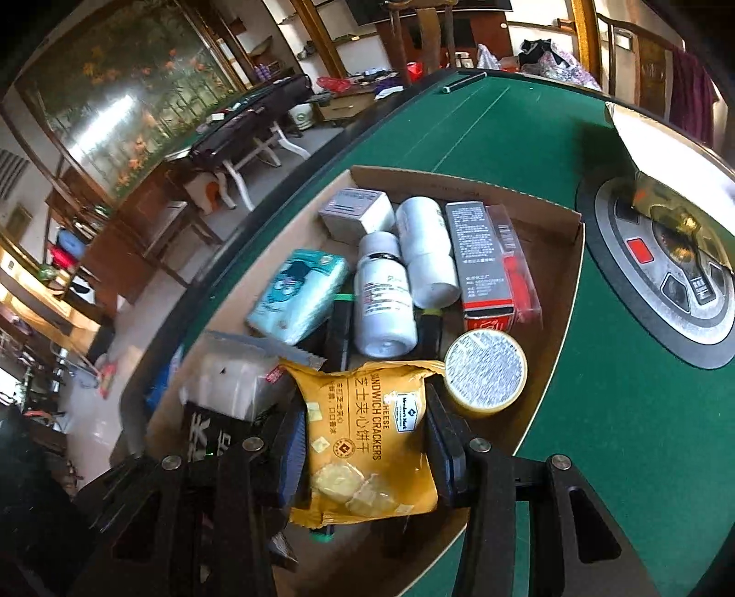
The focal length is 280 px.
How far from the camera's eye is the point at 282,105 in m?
1.264

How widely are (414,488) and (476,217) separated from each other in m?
0.161

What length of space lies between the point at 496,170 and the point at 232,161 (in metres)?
1.829

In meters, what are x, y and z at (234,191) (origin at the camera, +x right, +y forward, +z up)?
(-1.099, 2.070, 1.072)

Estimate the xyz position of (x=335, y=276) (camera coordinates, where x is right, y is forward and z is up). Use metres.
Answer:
(-0.019, 0.195, 0.028)

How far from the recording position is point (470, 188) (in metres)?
0.177

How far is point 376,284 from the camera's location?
0.157 metres

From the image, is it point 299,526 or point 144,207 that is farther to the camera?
point 144,207

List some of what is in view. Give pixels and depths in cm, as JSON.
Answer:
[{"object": "cardboard box", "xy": [542, 216], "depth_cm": 15.4}, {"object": "yellow cracker packet", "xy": [363, 432], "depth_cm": 9.3}]

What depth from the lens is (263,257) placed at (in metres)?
0.213

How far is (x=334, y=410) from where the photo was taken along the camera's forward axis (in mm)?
95

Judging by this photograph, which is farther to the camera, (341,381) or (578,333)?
(578,333)

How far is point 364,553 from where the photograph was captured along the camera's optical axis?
117mm

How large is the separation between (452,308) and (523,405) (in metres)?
0.074

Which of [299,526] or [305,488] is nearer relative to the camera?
[305,488]

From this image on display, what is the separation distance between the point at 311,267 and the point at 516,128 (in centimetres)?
31.1

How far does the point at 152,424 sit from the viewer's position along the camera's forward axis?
171 mm

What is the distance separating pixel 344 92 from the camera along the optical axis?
1.857 meters
